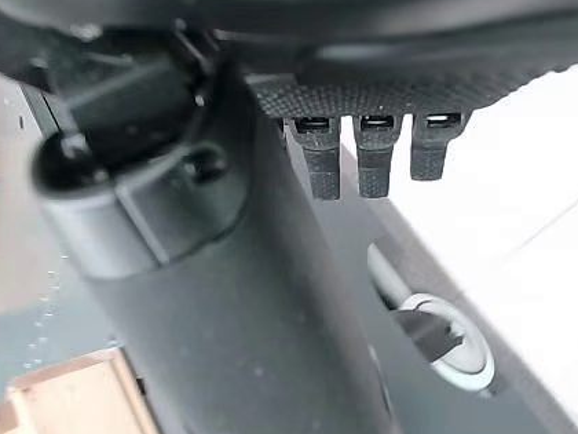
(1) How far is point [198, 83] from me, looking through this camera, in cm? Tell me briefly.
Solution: Point [198, 83] lies at roughly 6.2 cm from the camera.
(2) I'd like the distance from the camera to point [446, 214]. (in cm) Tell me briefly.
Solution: Point [446, 214] appears at a camera distance of 54.5 cm.
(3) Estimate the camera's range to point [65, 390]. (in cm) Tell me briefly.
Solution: Point [65, 390] sits 29.9 cm from the camera.
